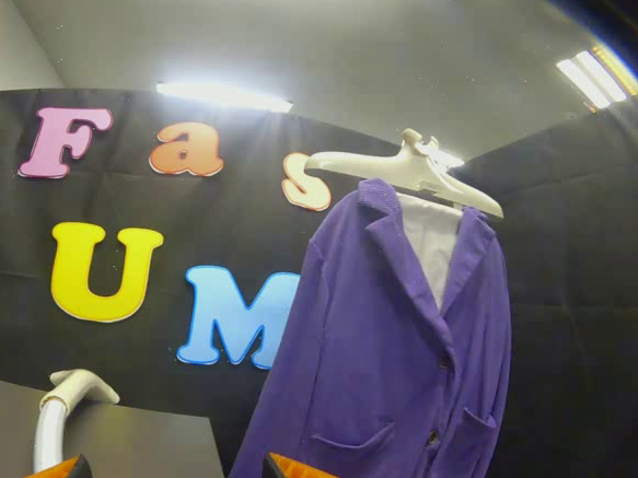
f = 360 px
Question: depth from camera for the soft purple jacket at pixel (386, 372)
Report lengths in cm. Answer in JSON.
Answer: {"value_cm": 44.7}

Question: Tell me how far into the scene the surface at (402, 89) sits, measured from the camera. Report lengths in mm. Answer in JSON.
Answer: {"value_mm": 2512}

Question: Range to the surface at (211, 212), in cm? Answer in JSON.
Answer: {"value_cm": 101.5}

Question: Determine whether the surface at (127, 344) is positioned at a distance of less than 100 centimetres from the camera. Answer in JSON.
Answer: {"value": true}

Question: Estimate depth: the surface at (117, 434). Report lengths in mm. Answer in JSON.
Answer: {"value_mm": 313}

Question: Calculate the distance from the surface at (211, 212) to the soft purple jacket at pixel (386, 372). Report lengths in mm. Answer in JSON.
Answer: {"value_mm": 755}

